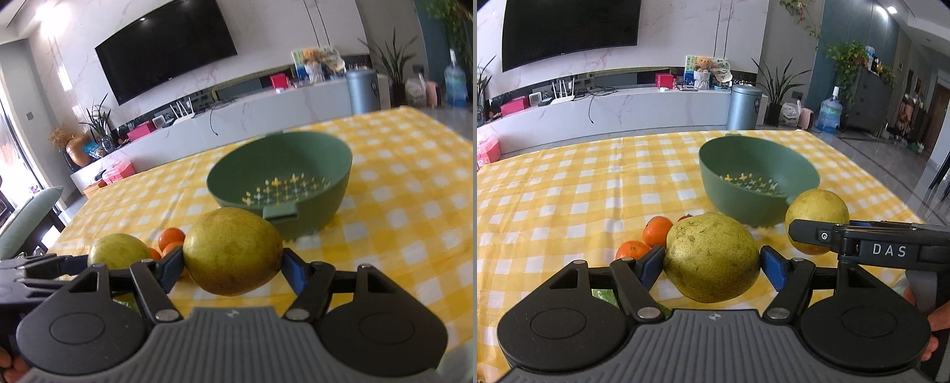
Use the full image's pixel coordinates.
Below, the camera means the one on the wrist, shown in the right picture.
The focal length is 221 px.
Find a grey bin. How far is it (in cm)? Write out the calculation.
Position in the image: (743, 107)
Opposite edges: (728, 105), (759, 110)
Size in the image = sqrt((759 - 728)^2 + (110 - 105)^2) = 31 px
Actual size: about 24.5 cm
Depth = focal length * actual size / size in the image = 221 * 24.5 / 31 = 174.7 cm
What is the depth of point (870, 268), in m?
0.28
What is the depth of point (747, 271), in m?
0.12
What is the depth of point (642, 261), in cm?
10.8
